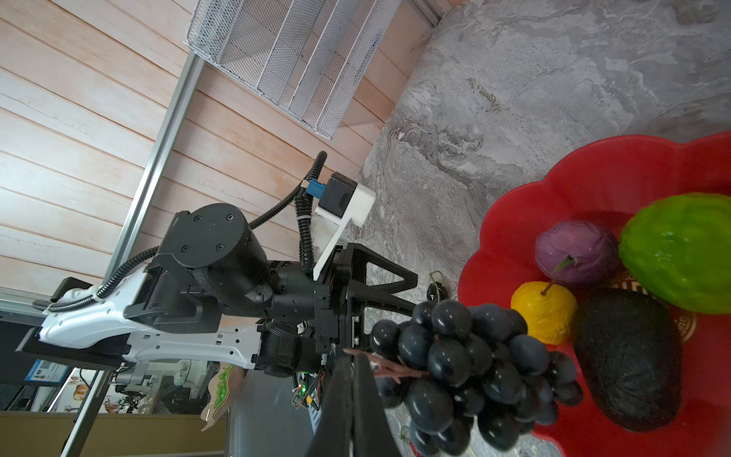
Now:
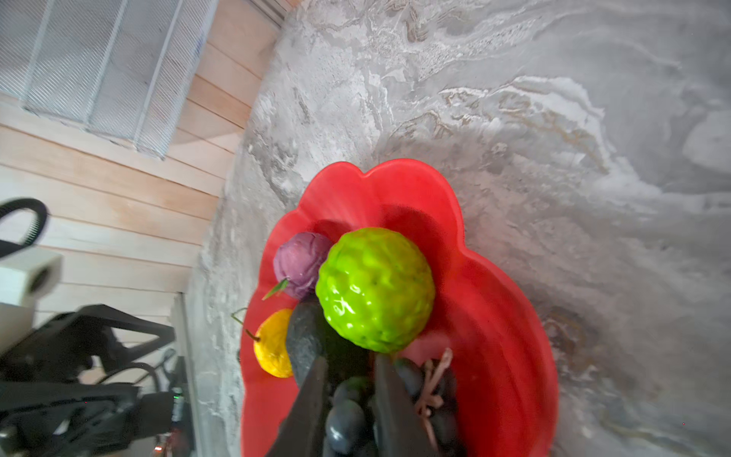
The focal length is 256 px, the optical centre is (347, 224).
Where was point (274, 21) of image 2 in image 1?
[428, 20]
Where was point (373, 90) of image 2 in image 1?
[615, 75]
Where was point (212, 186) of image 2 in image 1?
[347, 168]
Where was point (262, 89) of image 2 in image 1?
[413, 82]
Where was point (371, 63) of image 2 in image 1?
[607, 49]
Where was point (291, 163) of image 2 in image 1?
[474, 148]
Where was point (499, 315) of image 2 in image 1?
out of view
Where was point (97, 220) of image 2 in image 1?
[260, 186]
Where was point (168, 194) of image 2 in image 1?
hidden
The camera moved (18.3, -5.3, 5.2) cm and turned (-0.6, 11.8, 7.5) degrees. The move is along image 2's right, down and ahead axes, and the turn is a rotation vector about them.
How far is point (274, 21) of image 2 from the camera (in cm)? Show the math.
Match in image 1: (428, 20)
Lens distortion: small, but non-square pixels can throw off triangulation
Depth ~ 63.2 cm
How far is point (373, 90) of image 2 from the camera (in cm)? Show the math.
Match in image 1: (615, 75)
Lens distortion: small, but non-square pixels can throw off triangulation
Depth ~ 28.3 cm
